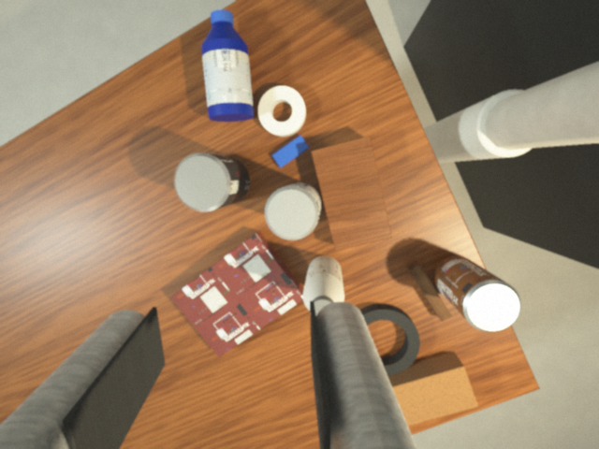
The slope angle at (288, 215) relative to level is 0°.
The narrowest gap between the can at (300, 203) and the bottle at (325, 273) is 56 millimeters.
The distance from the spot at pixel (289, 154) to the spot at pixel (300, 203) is 131 millimeters.
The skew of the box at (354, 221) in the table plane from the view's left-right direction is 76°.
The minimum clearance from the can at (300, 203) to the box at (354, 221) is 5 millimeters.
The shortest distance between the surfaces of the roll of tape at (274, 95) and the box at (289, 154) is 8 millimeters.
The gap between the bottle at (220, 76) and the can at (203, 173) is 51 millimeters.
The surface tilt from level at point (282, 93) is 0°.
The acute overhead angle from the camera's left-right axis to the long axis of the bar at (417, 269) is 57°.
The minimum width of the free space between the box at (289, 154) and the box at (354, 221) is 8 millimeters.
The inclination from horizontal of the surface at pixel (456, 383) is 0°.
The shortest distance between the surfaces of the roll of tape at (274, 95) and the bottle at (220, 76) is 7 millimeters.
